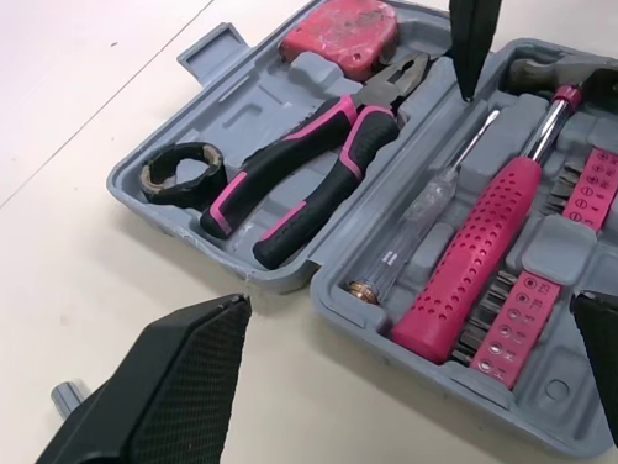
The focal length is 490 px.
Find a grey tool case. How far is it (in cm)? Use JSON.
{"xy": [579, 400], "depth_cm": 17.5}
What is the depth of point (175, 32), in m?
0.384
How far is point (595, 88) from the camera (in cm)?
24.8
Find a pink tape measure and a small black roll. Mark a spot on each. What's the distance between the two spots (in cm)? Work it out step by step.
Pink tape measure: pixel (339, 26), depth ≈ 29.1 cm
Small black roll: pixel (179, 174), depth ≈ 25.1 cm
Gap in the image plane ≈ 12.6 cm
Depth gap = 29.1 - 25.1 = 4.0 cm
Distance = √(gap in the image plane² + depth gap²) = √(12.6² + 4.0²) = 13.2 cm
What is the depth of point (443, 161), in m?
0.231
